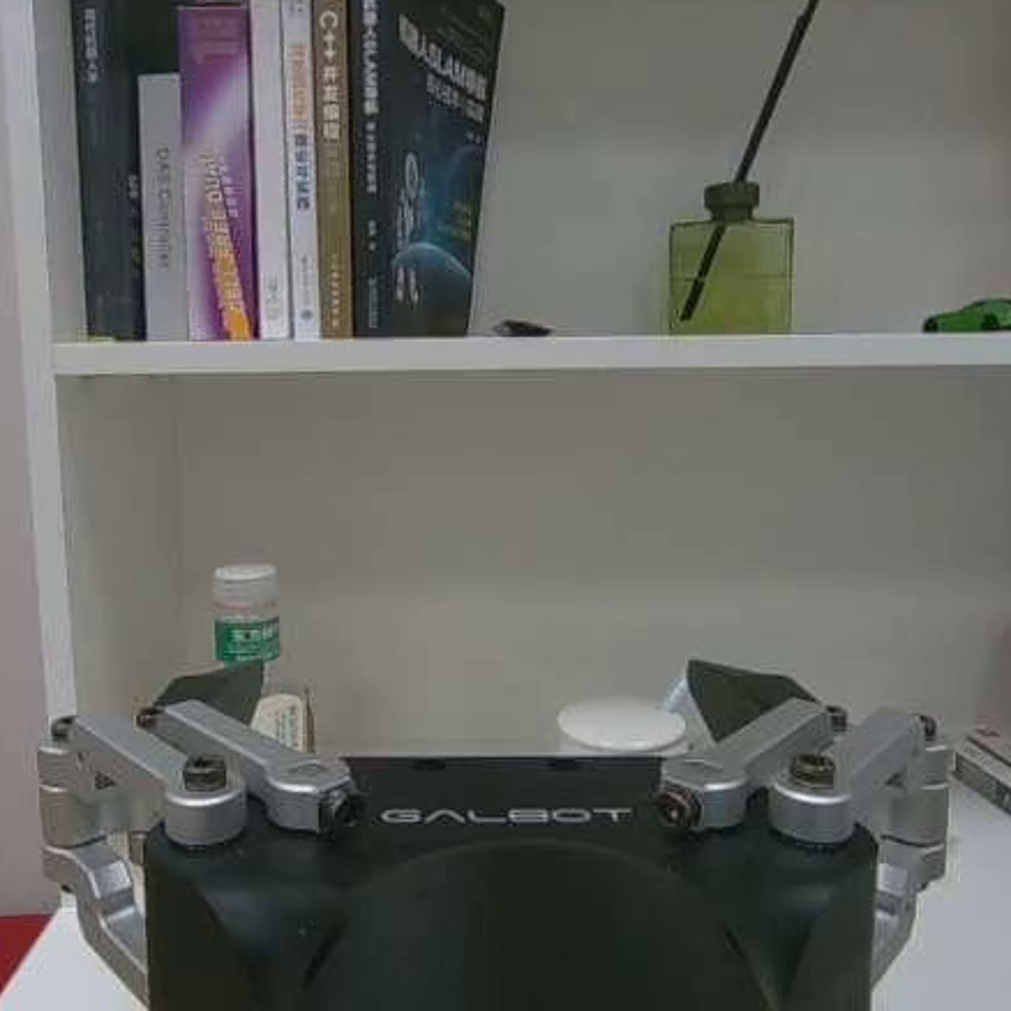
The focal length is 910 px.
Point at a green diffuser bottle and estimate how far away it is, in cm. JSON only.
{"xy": [732, 255], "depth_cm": 68.8}
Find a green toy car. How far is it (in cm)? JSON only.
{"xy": [989, 317], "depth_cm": 58.4}
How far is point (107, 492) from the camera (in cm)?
59.9
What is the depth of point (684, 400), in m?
0.761
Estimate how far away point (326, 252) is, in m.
0.558
